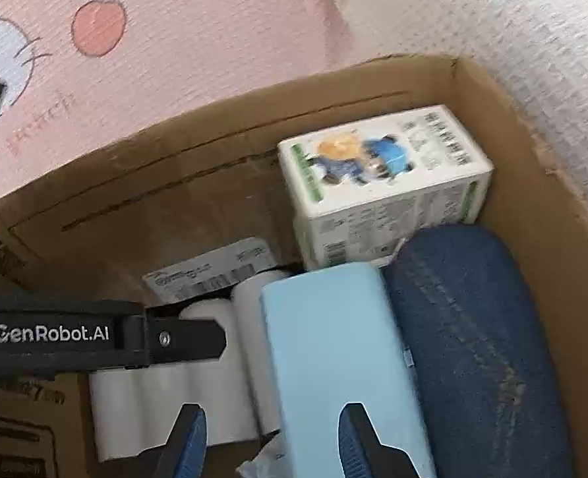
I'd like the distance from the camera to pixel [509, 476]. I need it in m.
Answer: 0.120 m
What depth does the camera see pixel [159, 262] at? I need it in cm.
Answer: 22.8 cm
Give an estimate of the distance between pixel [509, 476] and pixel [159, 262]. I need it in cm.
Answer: 21.0 cm
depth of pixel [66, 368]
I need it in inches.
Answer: 3.2 in
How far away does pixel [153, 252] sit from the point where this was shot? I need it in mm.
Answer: 221 mm
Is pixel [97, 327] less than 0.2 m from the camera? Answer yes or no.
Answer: yes
